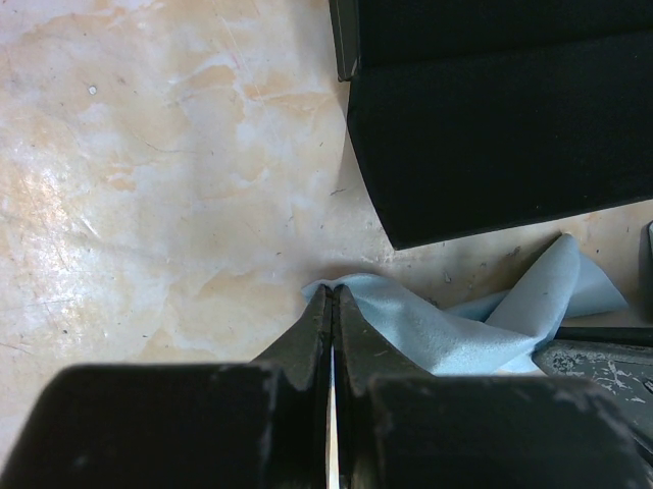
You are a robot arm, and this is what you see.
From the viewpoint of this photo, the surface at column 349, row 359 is 3.2 inches away.
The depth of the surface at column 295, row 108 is 5.3 inches.
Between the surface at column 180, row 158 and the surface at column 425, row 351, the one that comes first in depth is the surface at column 180, row 158.
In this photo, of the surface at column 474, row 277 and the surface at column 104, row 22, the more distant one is the surface at column 474, row 277.
